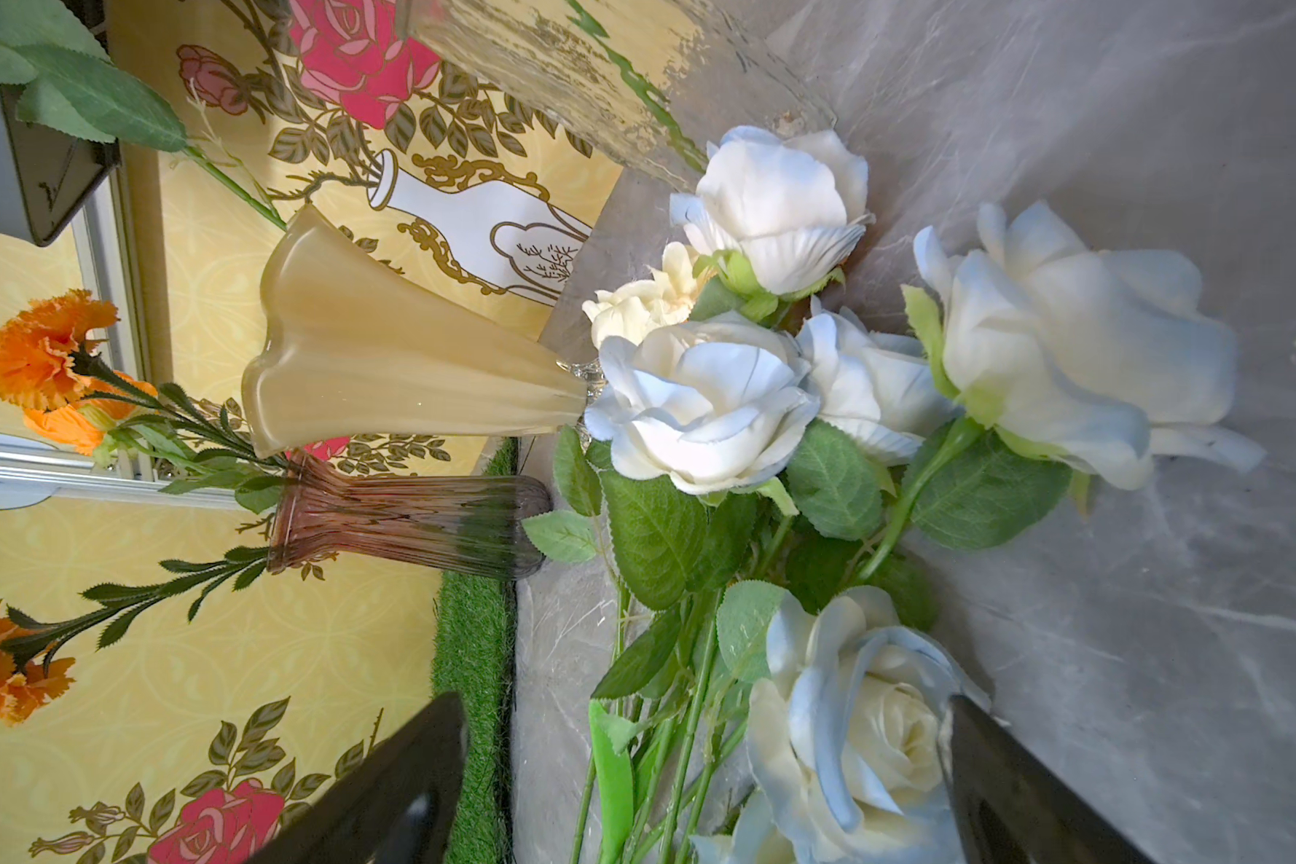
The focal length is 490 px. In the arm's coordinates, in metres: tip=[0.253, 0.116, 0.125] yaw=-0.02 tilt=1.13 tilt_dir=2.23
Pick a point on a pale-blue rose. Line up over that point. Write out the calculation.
Pale-blue rose: at (858, 725)
Spot straight below the gripper: (992, 677)
Error right in the picture ≈ -0.021 m
Error up in the picture ≈ -0.011 m
Picture right, in the arm's axes = (cos(yaw), sin(yaw)) = (cos(-0.02), sin(-0.02)) = (1.000, -0.020)
Picture up, in the arm's axes = (-sin(yaw), cos(yaw)) = (0.020, 1.000)
Move = error right × picture right + error up × picture up = -0.021 × (1.000, -0.020) + (-0.011) × (0.020, 1.000) = (-0.021, -0.011) m
New position = tip + move = (0.253, 0.116) + (-0.021, -0.011) = (0.232, 0.105) m
Length of the move = √((-0.021)² + (-0.011)²) = 0.024 m
Lined up before moving (within 0.02 m)? 0.024 ≥ 0.02, so no
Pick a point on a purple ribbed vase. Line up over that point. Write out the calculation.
Purple ribbed vase: at (412, 522)
Spot straight below the gripper: (992, 677)
Error right in the picture ≈ -0.422 m
Error up in the picture ≈ 0.090 m
Picture right, in the arm's axes = (cos(yaw), sin(yaw)) = (cos(-0.02), sin(-0.02)) = (1.000, -0.020)
Picture up, in the arm's axes = (-sin(yaw), cos(yaw)) = (0.020, 1.000)
Move = error right × picture right + error up × picture up = -0.422 × (1.000, -0.020) + 0.090 × (0.020, 1.000) = (-0.420, 0.098) m
New position = tip + move = (0.253, 0.116) + (-0.420, 0.098) = (-0.167, 0.214) m
Length of the move = √((-0.420)² + 0.098²) = 0.431 m
Lined up before moving (within 0.02 m)? 0.431 ≥ 0.02, so no
